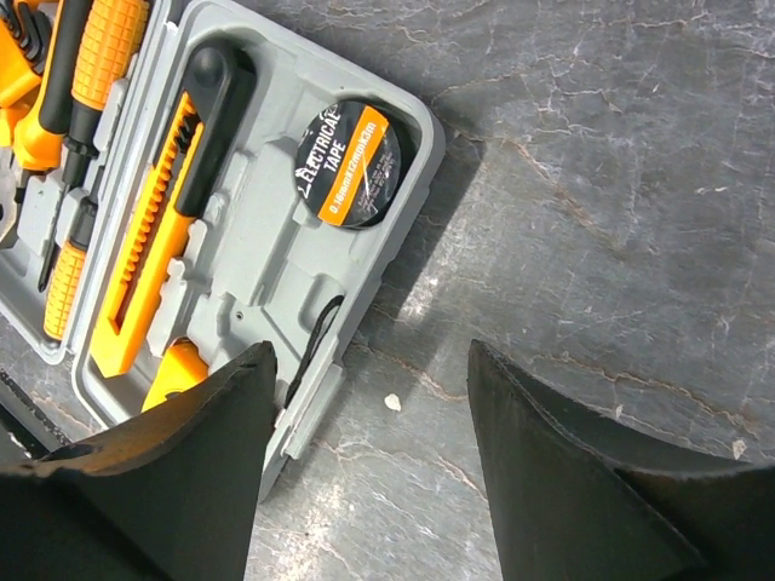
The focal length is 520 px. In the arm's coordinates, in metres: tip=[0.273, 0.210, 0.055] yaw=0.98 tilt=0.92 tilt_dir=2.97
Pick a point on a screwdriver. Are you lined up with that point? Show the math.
Screwdriver: pixel (112, 36)
Where the gripper would land, going straight down: (433, 330)
Error right in the image ≈ -0.137 m
Error up in the image ≈ 0.122 m
Image right, in the arm's axes = (cos(yaw), sin(yaw)) = (cos(0.98), sin(0.98)) = (0.557, 0.830)
Image up, in the arm's axes = (-sin(yaw), cos(yaw)) = (-0.830, 0.557)
Move = error right · image right + error up · image up = -0.137 · (0.557, 0.830) + 0.122 · (-0.830, 0.557) = (-0.178, -0.046) m
Target = tip + move = (0.273, 0.210) + (-0.178, -0.046) = (0.095, 0.164) m
Distance to move = √((-0.178)² + (-0.046)²) = 0.184 m
Lined up (within 0.02 m)? 0.184 ≥ 0.02, so no
